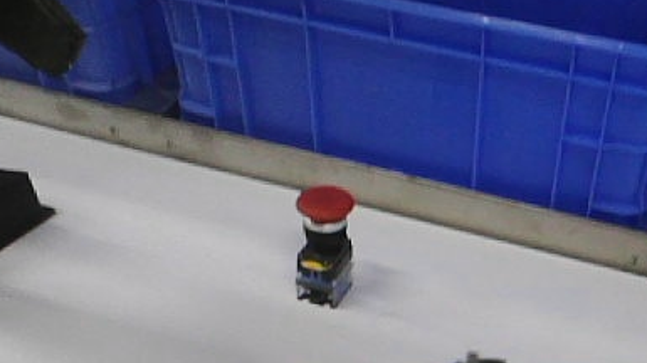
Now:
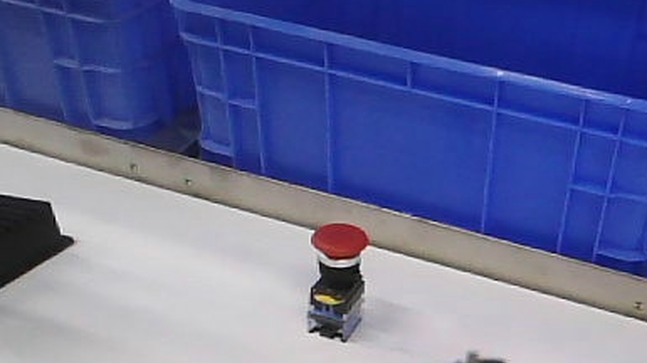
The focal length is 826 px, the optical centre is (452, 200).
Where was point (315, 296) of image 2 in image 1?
[302, 262]
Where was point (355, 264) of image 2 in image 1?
[342, 228]
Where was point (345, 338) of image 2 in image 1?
[335, 304]
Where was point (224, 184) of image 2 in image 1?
[207, 145]
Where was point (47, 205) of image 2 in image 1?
[25, 175]
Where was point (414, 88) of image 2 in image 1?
[397, 39]
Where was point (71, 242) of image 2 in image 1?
[52, 213]
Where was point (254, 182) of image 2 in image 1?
[238, 142]
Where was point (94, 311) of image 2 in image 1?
[77, 284]
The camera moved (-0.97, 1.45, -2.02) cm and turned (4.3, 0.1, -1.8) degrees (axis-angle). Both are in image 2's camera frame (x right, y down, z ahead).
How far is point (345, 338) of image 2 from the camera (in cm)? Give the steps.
In image 1: (335, 304)
Lens distortion: small
Corrected for the turn = (335, 304) rotated by (-4.3, -0.1, 1.8) degrees = (328, 364)
Disparity in y = 364 - 338 = 26 px
Pixels from centre = 364 - 200 = 164 px
Depth = (focal length * move down - pixels from centre * move ahead) / disparity = (826 * 1.45 - 164 * (-2.02)) / 26 = (1197.7 - (-331.28)) / 26 = 1528.98 / 26 = 58.8 cm
